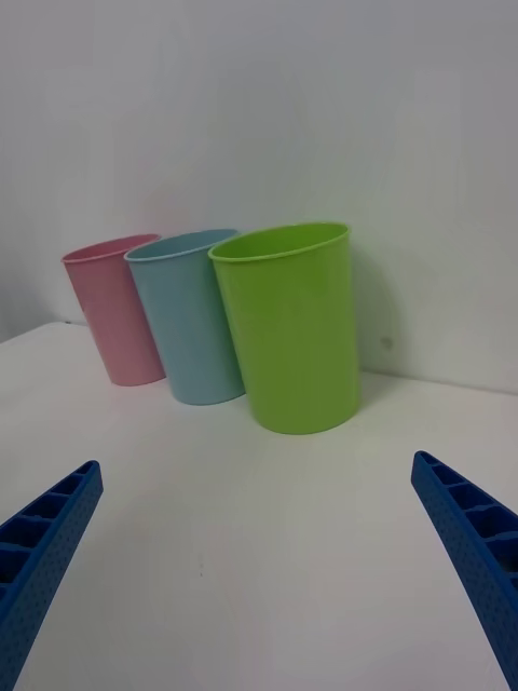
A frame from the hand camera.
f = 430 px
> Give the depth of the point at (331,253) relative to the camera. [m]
From the lens, the point at (331,253) is about 0.434 m away.
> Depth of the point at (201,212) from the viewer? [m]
The depth of the point at (201,212) is 0.672 m.
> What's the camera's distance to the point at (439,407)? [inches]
The point at (439,407) appears at a camera distance of 20.2 in.
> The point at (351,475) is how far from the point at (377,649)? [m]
The point at (377,649) and the point at (351,475) are 0.170 m apart.
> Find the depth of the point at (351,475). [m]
The distance between the lens and the point at (351,475) is 0.439 m.
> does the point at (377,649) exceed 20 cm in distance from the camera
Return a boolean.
True
